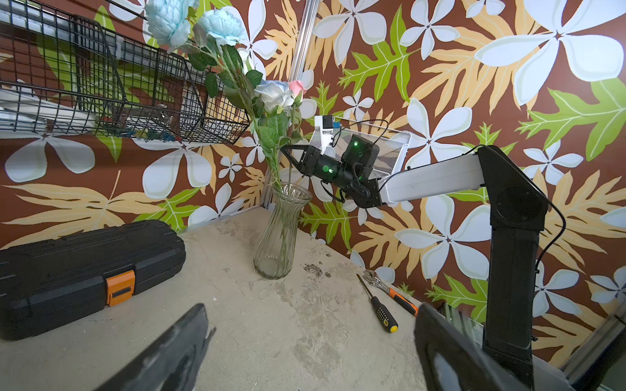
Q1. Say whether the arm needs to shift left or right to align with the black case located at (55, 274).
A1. Left

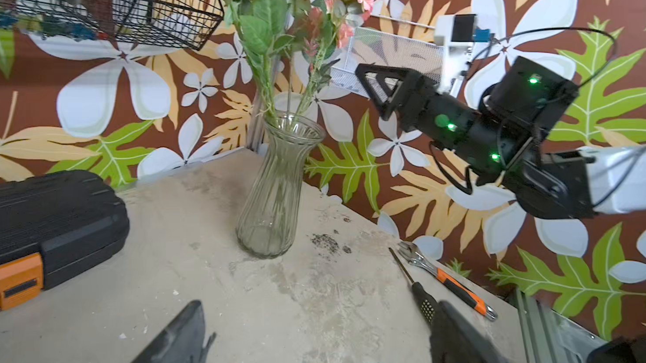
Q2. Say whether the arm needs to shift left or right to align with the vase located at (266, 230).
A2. Left

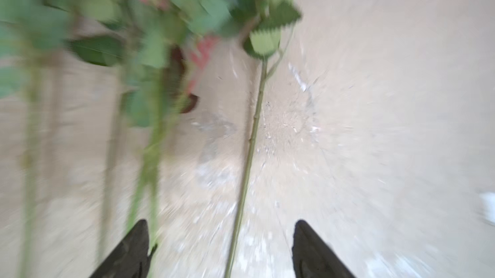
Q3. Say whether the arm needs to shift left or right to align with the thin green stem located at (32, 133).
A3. Left

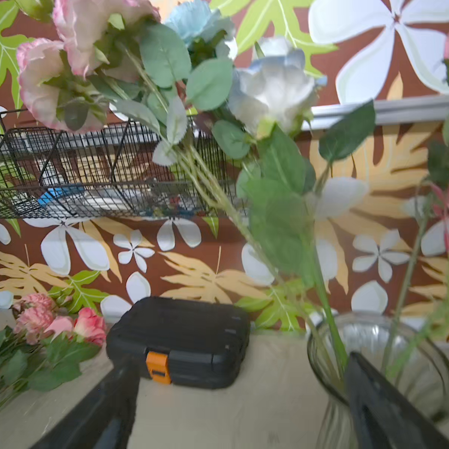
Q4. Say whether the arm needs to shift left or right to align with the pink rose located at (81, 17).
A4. Left

